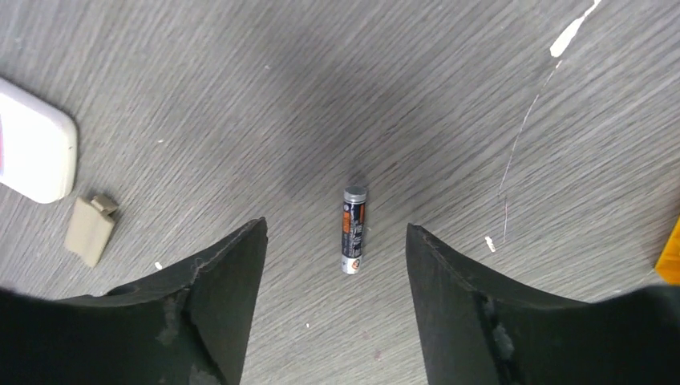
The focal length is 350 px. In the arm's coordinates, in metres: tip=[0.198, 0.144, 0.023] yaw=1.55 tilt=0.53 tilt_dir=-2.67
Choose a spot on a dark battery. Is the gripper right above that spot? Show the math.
Dark battery: at (355, 192)
Going straight down, the gripper lands at: (340, 222)
Gap right in the picture ≈ 0.007 m
Gap up in the picture ≈ 0.015 m
Picture right, in the arm's axes = (cos(yaw), sin(yaw)) = (cos(1.55), sin(1.55)) = (0.021, 1.000)
Picture up, in the arm's axes = (-sin(yaw), cos(yaw)) = (-1.000, 0.021)
Move = gap right · picture right + gap up · picture up = 0.007 · (0.021, 1.000) + 0.015 · (-1.000, 0.021) = (-0.015, 0.007) m
Target = tip + move = (0.198, 0.144) + (-0.015, 0.007) = (0.183, 0.151) m
Distance to move = √((-0.015)² + 0.007²) = 0.017 m
Lined up (within 0.02 m)? 0.017 < 0.02, so yes
